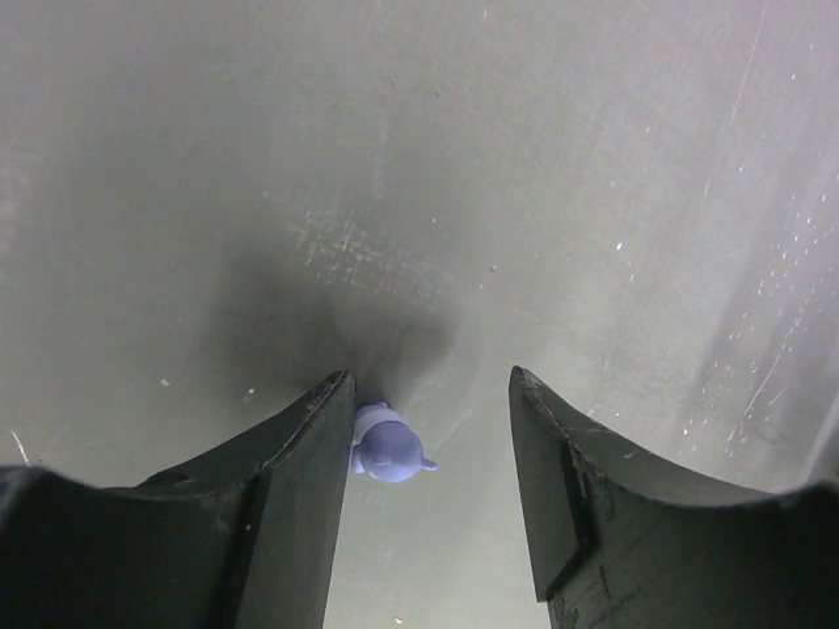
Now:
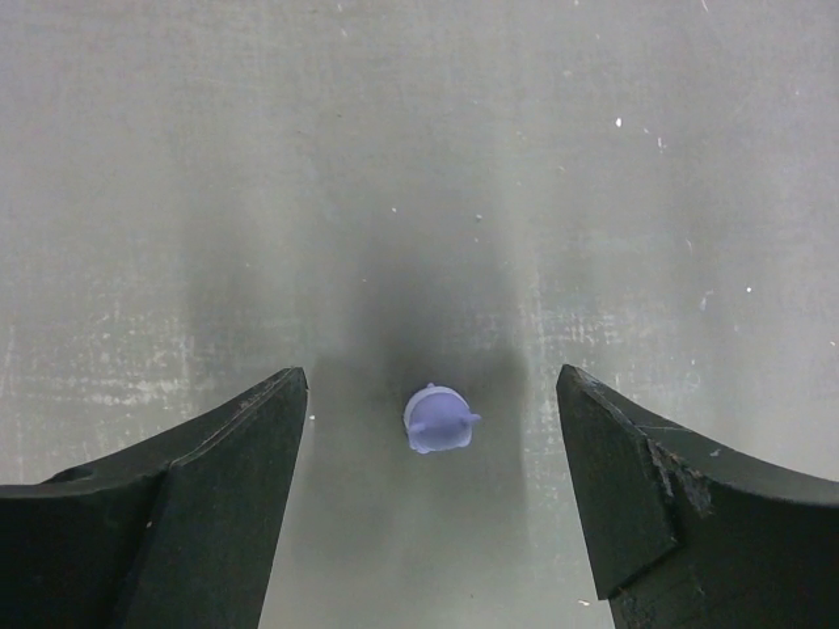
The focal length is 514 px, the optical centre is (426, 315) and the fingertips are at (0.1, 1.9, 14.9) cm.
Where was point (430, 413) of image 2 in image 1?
[394, 446]
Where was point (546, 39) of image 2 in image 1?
[615, 145]
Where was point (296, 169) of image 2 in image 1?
[369, 121]
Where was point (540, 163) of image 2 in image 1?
[557, 247]
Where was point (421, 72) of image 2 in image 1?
[522, 103]
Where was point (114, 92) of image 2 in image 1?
out of view
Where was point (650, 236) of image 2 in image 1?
[587, 349]
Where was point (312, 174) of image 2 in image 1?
[381, 137]
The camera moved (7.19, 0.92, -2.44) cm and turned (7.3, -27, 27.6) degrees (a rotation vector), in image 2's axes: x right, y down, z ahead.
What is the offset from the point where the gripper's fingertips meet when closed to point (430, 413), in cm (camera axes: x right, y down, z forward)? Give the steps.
Same point in image 1: (394, 446)
Lens distortion: small
Corrected for the turn = (394, 446) rotated by (-7.3, 27, -27.6) degrees = (741, 473)
Parallax in x = 741 - 430 = 311 px
Pixels from centre = 741 - 426 = 315 px
Depth = (focal length * move right - pixels from centre * move ahead) / parallax = (514 * 7.19 - 315 * (-2.44)) / 311 = (3695.66 - (-768.6)) / 311 = 4464.26 / 311 = 14.4 cm
Right of the camera = (x - centre x) * depth / focal length = (430 - 426) * 14.4 / 514 = 0.1 cm
Down from the camera = (y - centre y) * depth / focal length = (413 - 315) * 14.4 / 514 = 2.7 cm
Offset = (right, down, depth) - fingertips = (0.1, 2.7, 14.4) - (0.1, 1.9, 14.9) = (0.0, 0.8, -0.5) cm
If I closed now, would that point be between the fingertips? yes
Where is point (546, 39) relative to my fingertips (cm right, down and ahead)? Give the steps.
Same point in image 1: (615, 145)
Lens distortion: small
Corrected for the turn = (615, 145) rotated by (-7.3, 27, -27.6) degrees = (815, 26)
Parallax in x = 815 - 546 = 269 px
Pixels from centre = 815 - 426 = 389 px
Depth = (focal length * move right - pixels from centre * move ahead) / parallax = (514 * 7.19 - 389 * (-2.44)) / 269 = (3695.66 - (-949.16)) / 269 = 4644.82 / 269 = 17.3 cm
Right of the camera = (x - centre x) * depth / focal length = (546 - 426) * 17.3 / 514 = 4.0 cm
Down from the camera = (y - centre y) * depth / focal length = (39 - 315) * 17.3 / 514 = -9.3 cm
Offset = (right, down, depth) - fingertips = (4.0, -9.3, 17.3) - (0.1, 1.9, 14.9) = (3.9, -11.2, 2.4) cm
If I closed now, would that point be between the fingertips? no
